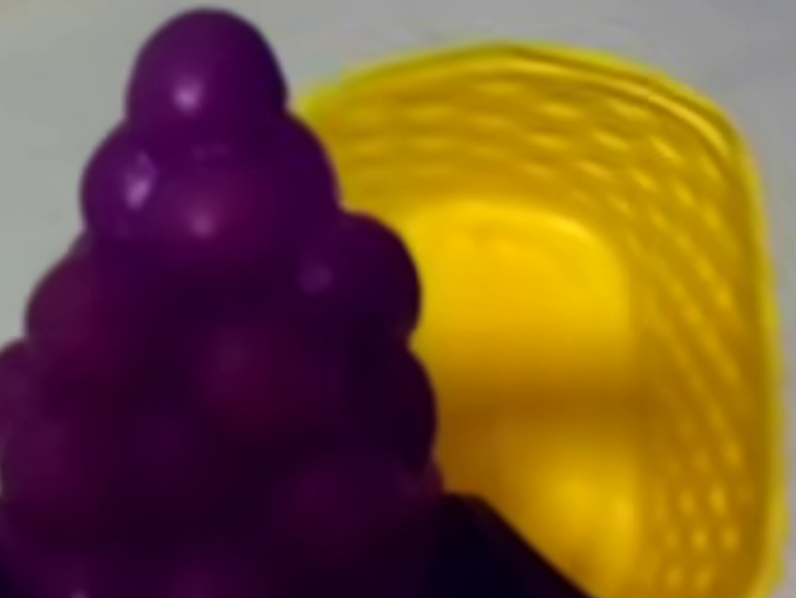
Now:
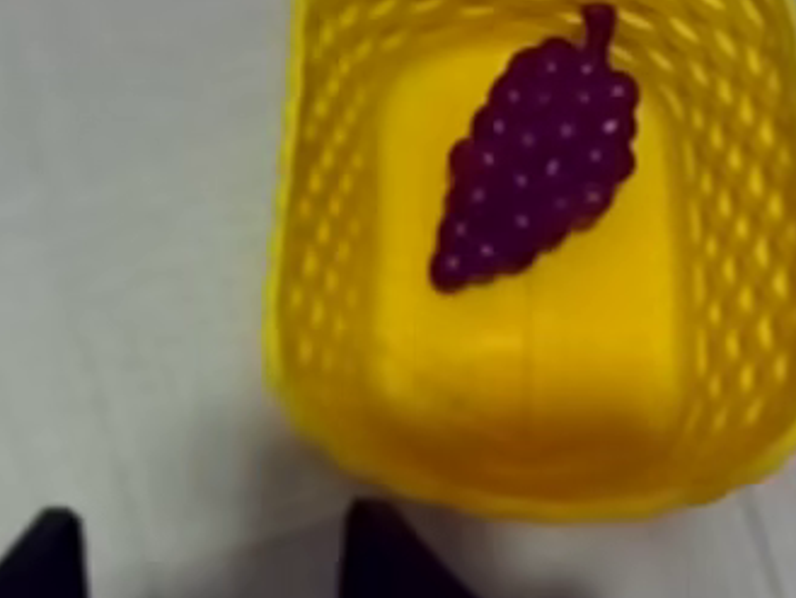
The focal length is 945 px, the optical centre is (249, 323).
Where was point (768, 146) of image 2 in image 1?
[724, 308]
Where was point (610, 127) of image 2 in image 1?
moved
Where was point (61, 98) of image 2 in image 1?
[26, 269]
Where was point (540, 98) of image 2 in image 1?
moved
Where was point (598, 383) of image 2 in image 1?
[566, 533]
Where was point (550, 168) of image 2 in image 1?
moved
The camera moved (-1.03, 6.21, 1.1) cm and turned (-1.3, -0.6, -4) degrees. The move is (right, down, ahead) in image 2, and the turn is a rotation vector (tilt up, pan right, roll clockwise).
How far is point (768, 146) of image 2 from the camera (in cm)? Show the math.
In image 1: (724, 308)
Lens distortion: too large to triangulate
Depth by eye ~ 29.2 cm
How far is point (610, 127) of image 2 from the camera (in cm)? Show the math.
In image 1: it moved, so can't triangulate
Depth by eye ~ 32.1 cm
